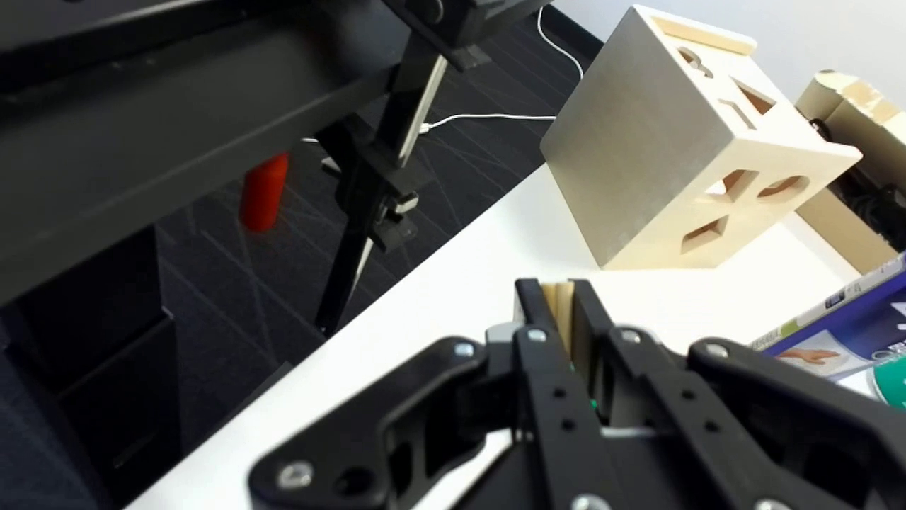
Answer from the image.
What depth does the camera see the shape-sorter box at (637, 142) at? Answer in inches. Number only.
14.9

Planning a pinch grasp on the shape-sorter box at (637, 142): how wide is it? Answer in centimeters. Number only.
20.8

